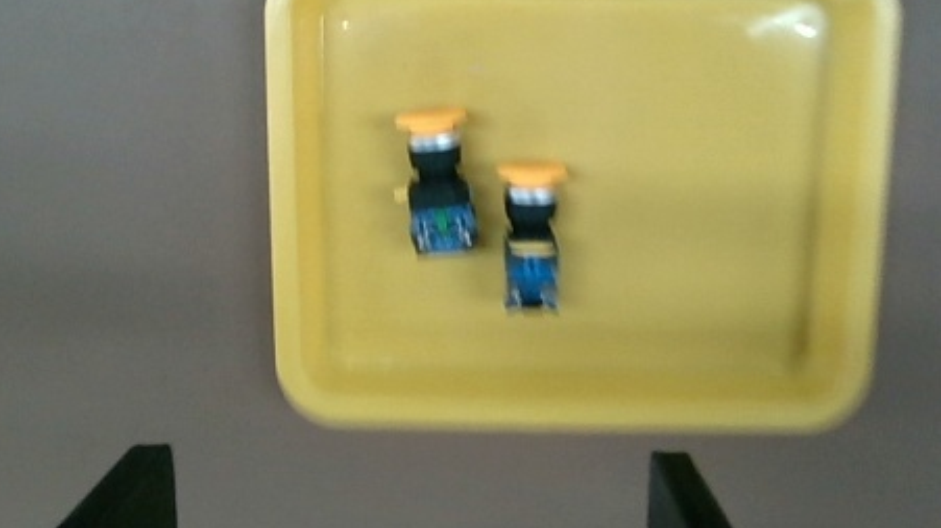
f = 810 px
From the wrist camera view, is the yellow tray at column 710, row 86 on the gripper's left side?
No.
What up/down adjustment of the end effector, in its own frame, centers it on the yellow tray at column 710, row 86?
7.5cm up.
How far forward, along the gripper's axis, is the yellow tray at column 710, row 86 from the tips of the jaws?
29.9cm.
